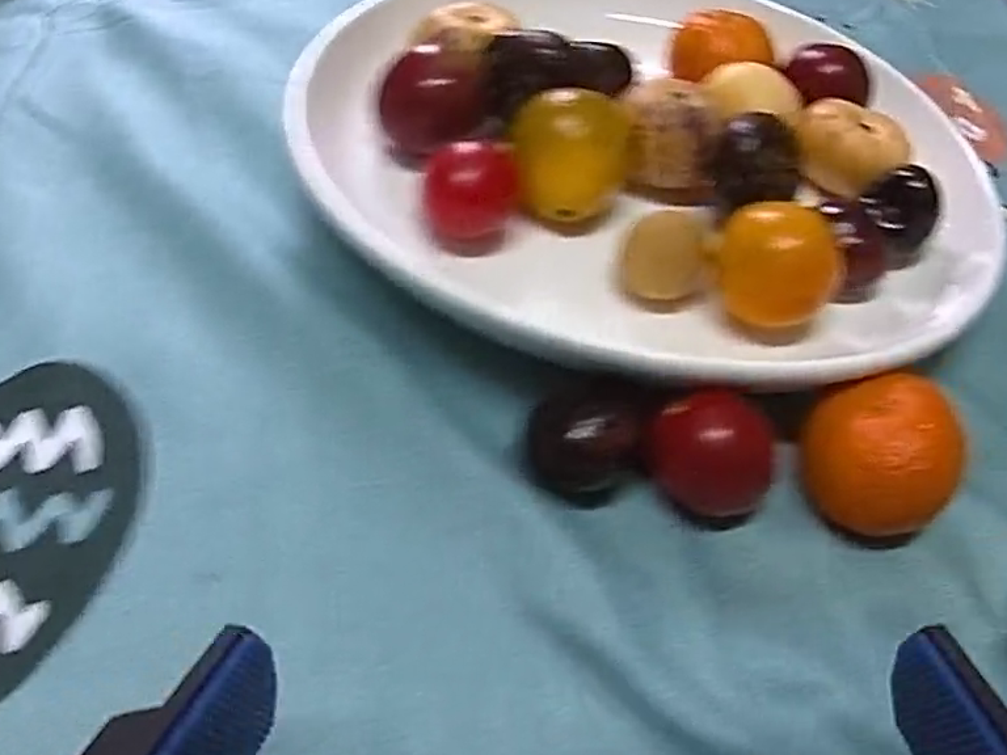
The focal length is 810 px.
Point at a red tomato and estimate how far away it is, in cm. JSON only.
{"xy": [708, 446], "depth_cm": 18.6}
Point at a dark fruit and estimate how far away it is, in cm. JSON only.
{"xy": [432, 97], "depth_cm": 24.5}
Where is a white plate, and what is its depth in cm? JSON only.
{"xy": [548, 292], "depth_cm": 23.6}
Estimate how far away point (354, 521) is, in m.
0.186
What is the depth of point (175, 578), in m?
0.168
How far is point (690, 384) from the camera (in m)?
0.194
